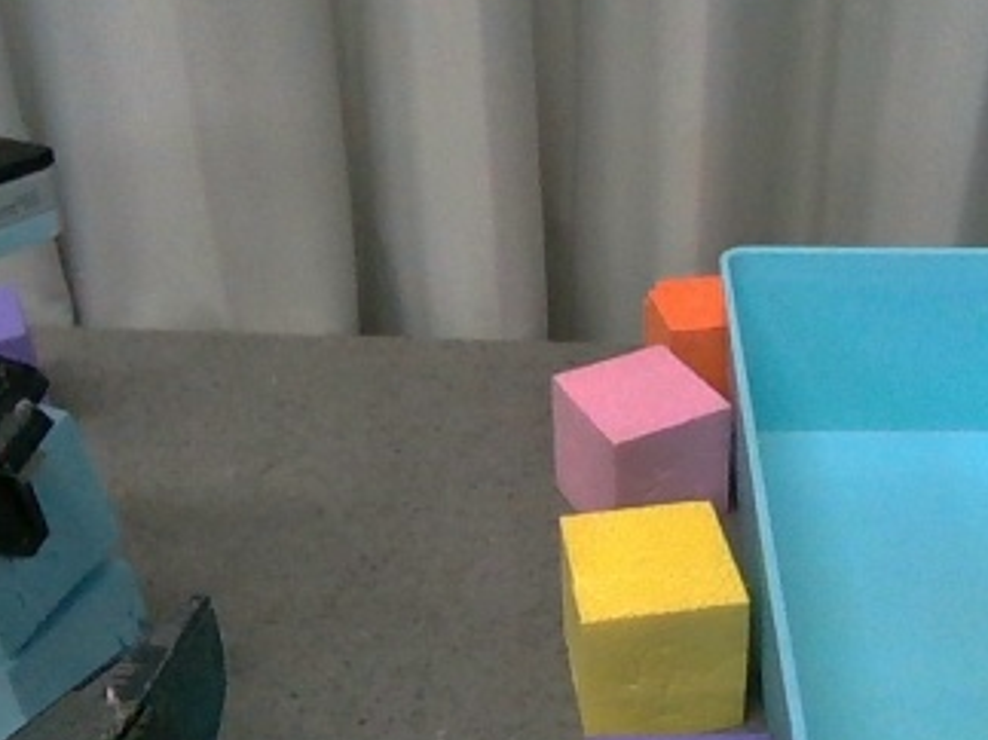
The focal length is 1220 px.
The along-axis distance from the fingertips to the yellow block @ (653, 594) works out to 25.2 cm.
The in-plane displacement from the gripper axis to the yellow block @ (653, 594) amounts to 1.0 cm right and 21.6 cm down.
